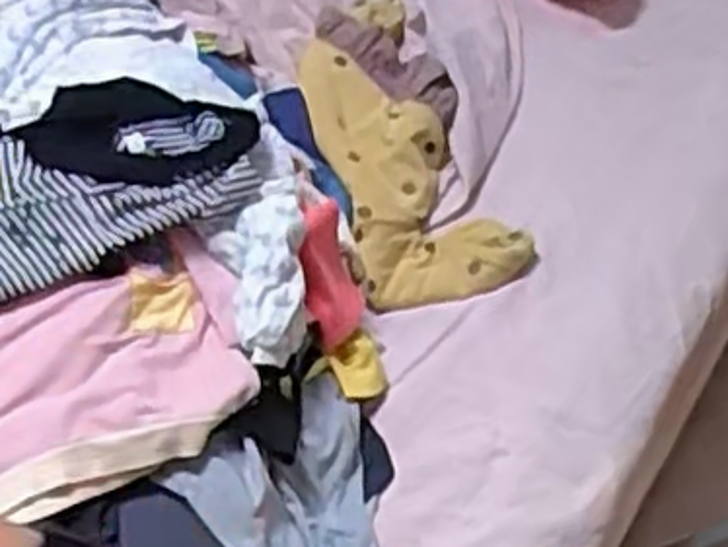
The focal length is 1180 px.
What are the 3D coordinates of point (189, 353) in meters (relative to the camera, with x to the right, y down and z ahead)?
(-0.150, 0.069, 1.018)

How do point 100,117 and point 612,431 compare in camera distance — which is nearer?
point 100,117

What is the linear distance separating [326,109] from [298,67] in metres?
0.083

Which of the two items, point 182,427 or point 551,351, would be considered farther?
point 551,351

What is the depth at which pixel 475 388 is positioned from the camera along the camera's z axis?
3.943ft

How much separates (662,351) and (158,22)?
61.9 cm

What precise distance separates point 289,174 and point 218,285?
0.488 feet

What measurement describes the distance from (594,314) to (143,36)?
21.82 inches

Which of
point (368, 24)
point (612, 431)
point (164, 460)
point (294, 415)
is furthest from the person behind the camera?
point (368, 24)

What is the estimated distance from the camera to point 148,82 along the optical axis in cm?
108.4

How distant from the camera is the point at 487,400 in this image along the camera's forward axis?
3.924 feet

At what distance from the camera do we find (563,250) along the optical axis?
1337mm

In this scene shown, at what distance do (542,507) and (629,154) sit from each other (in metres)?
0.488

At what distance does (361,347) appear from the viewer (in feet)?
3.792

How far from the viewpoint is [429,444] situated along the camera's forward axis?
1.150 metres

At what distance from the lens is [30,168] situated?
99.6 cm

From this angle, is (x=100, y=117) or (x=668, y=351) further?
(x=668, y=351)

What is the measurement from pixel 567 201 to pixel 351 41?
1.051ft

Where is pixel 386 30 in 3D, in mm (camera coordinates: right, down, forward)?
(27, -293, 1422)

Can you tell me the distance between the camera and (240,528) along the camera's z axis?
3.274ft

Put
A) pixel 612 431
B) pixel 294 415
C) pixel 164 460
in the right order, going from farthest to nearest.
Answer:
1. pixel 612 431
2. pixel 294 415
3. pixel 164 460

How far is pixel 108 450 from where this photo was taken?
3.093 ft

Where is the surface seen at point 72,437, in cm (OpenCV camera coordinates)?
(-23.3, 13.1, 94.2)
